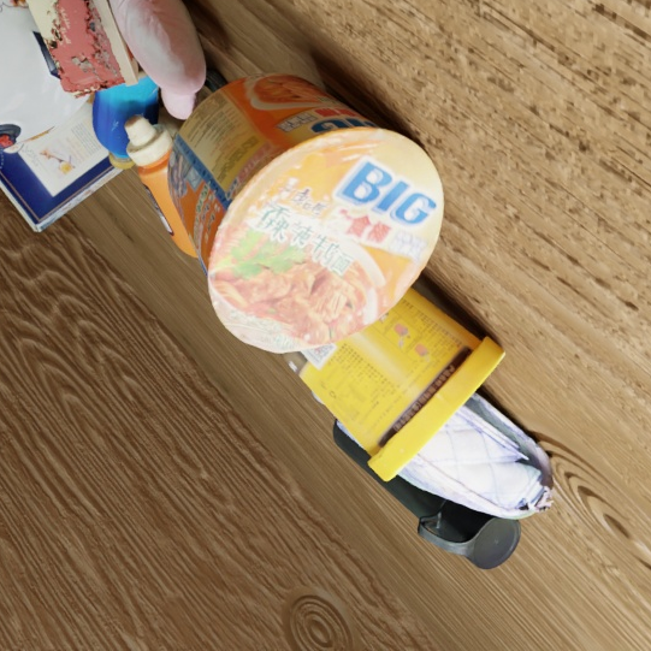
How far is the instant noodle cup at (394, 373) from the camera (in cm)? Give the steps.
Edges: (492, 339), (367, 464)
Physical size across the view ≈ 12.0 cm
Size in the image = √((492 − 367)² + (464 − 339)²) = 177 px
Focal length ≈ 1100 px
Depth = focal length × physical size / size in the image = 1100 × 12.0 / 177 = 74.6 cm
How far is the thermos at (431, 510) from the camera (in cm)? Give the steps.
Edges: (333, 438), (520, 540)
Physical size across the view ≈ 21.6 cm
Size in the image = √((520 − 333)² + (540 − 438)²) = 213 px
Depth = focal length × physical size / size in the image = 1100 × 21.6 / 213 = 111.5 cm
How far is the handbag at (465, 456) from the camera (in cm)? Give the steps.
Edges: (439, 427), (540, 511)
Physical size across the view ≈ 10.7 cm
Size in the image = √((540 − 439)² + (511 − 427)²) = 131 px
Depth = focal length × physical size / size in the image = 1100 × 10.7 / 131 = 89.8 cm
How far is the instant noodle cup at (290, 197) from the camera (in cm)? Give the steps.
Edges: (287, 73), (287, 354)
Physical size across the view ≈ 16.9 cm
Size in the image = 354 − 73 = 281 px
Depth = focal length × physical size / size in the image = 1100 × 16.9 / 281 = 66.2 cm
